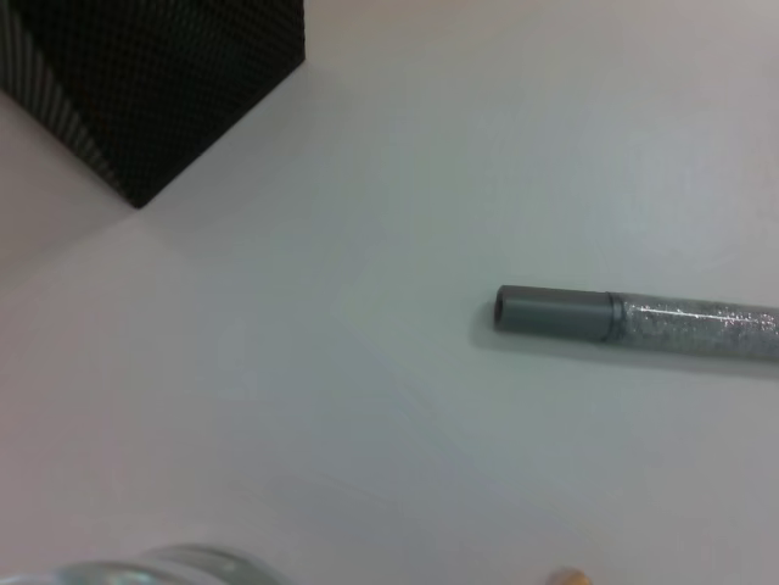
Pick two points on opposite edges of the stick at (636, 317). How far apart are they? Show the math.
Physical span ≈ 1.5 cm
Edge pixels: (634, 349), (639, 295)
Span in pixels = √((639 - 634)² + (349 - 295)²) = 54 px
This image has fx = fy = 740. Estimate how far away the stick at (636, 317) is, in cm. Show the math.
Depth = focal length × physical span / span in pixels = 740 × 1.5 / 54 = 20.6 cm
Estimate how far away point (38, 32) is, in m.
0.144
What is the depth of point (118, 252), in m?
0.210
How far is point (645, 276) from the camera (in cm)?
22.1
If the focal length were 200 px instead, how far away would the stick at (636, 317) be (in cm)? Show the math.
Depth = focal length × physical span / span in pixels = 200 × 1.5 / 54 = 5.6 cm
